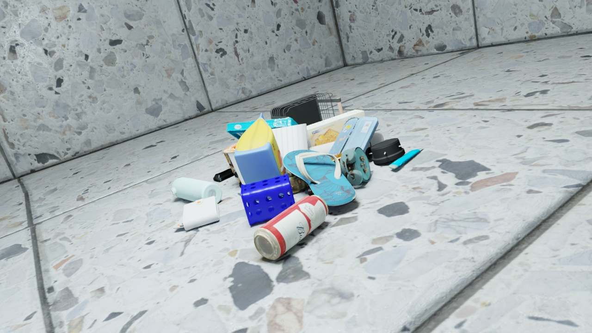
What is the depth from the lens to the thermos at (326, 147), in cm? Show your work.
Opposite edges: (312, 150), (382, 134)
True size across the line of sight ≈ 22.0 cm
Size in pixels = √((382 - 312)² + (150 - 134)²) = 72 px
Focal length ≈ 420 px
Depth = focal length × true size / size in pixels = 420 × 22.0 / 72 = 128.3 cm
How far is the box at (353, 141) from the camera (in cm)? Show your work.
Opposite edges: (362, 116), (338, 157)
True size across the line of sight ≈ 13.4 cm
Size in pixels = √((362 - 338)² + (157 - 116)²) = 48 px
Depth = focal length × true size / size in pixels = 420 × 13.4 / 48 = 117.2 cm
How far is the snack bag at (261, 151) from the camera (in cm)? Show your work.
Opposite edges: (258, 118), (274, 177)
True size across the line of sight ≈ 16.8 cm
Size in pixels = √((274 - 258)² + (177 - 118)²) = 61 px
Depth = focal length × true size / size in pixels = 420 × 16.8 / 61 = 115.7 cm
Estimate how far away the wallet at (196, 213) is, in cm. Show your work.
Opposite edges: (174, 226), (218, 212)
True size across the line of sight ≈ 12.1 cm
Size in pixels = √((218 - 174)² + (226 - 212)²) = 46 px
Depth = focal length × true size / size in pixels = 420 × 12.1 / 46 = 110.5 cm
